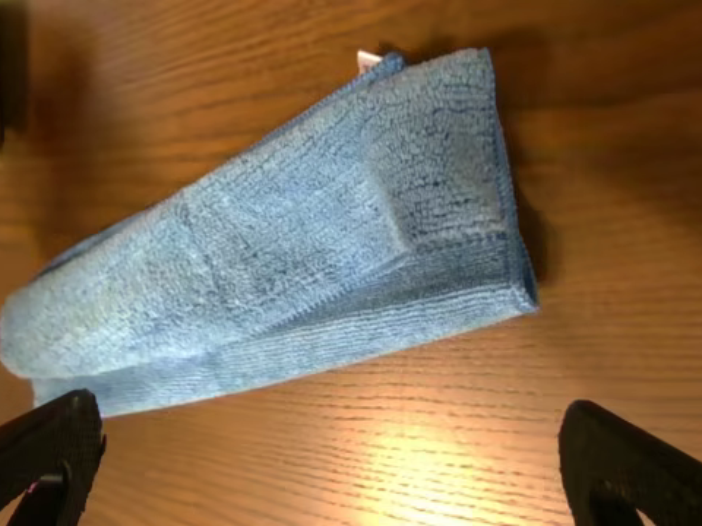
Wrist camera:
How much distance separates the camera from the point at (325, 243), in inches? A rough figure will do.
~8 in
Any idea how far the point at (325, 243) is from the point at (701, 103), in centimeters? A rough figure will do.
~14 cm
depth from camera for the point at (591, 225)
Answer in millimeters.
~172 mm
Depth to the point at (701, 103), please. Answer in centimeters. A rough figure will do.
~16 cm
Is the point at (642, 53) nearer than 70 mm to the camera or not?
nope
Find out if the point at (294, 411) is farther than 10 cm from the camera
yep
